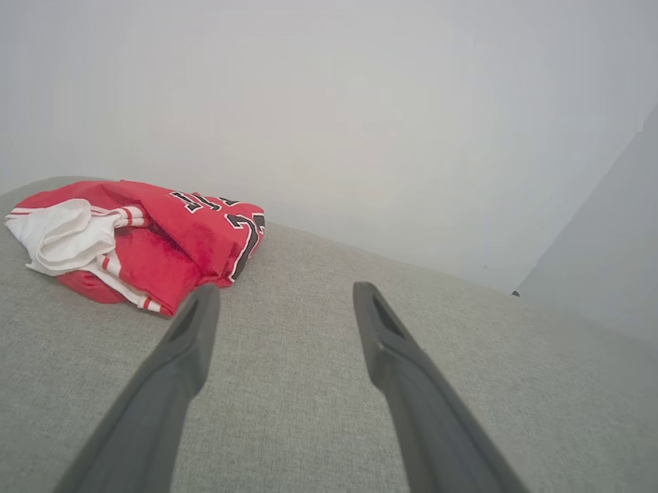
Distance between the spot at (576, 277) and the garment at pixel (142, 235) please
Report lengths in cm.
86.3 cm
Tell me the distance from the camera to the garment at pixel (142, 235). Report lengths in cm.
27.8 cm
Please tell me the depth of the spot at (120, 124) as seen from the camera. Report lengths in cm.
63.1 cm
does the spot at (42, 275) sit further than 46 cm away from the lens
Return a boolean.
false
